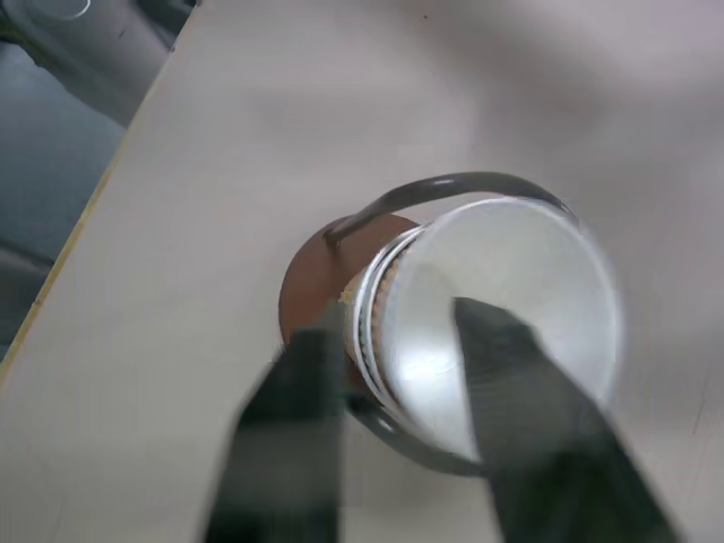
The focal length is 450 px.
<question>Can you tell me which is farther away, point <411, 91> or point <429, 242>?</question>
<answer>Point <411, 91>.</answer>
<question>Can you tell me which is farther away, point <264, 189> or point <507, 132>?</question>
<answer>Point <507, 132>.</answer>
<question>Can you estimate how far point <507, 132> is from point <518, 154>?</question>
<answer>Approx. 0.6 inches.</answer>
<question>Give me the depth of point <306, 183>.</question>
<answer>Approx. 9.6 inches.</answer>
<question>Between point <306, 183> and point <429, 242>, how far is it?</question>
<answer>Approx. 5.7 inches.</answer>
